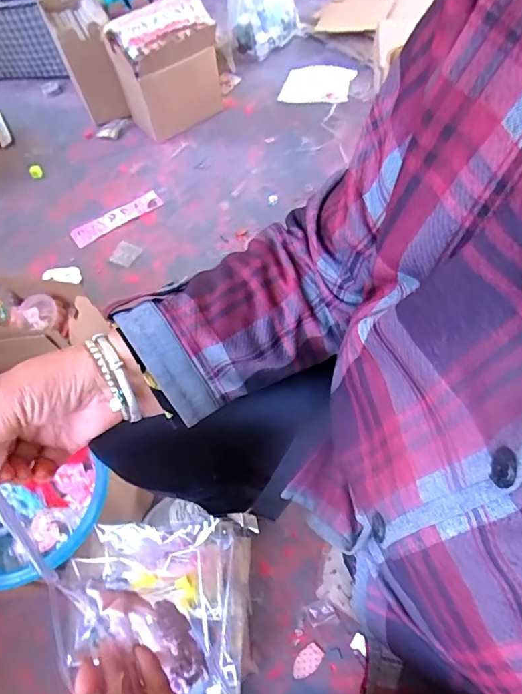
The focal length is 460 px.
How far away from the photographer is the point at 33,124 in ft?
5.123

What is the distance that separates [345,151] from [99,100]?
2.347 ft

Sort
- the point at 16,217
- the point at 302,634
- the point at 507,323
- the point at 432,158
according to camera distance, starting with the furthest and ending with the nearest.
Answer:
1. the point at 16,217
2. the point at 302,634
3. the point at 432,158
4. the point at 507,323

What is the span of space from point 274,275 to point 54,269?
937mm

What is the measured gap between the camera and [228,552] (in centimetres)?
52.6

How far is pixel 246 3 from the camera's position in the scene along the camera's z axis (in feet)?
5.267

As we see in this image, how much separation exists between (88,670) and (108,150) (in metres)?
1.415

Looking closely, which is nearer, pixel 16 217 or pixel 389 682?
pixel 389 682

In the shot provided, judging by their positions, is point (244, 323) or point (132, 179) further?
point (132, 179)

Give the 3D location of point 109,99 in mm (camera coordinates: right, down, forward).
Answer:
(-423, -688, 1481)

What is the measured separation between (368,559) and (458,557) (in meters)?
0.118

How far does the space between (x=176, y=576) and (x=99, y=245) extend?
36.60 inches

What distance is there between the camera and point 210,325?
0.340 m

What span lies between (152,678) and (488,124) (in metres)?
0.367

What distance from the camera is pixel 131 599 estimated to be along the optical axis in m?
0.337

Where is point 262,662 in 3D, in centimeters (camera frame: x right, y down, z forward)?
(0.2, 47.7, 63.6)

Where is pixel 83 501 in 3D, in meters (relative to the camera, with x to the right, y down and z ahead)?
(-0.227, 0.202, 0.588)

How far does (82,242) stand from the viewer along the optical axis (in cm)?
122.2

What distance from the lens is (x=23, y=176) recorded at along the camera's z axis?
55.82 inches

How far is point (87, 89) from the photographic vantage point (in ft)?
4.672

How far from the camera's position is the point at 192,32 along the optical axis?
129.1 centimetres

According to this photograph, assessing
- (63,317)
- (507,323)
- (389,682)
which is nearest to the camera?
(507,323)

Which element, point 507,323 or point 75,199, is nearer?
point 507,323
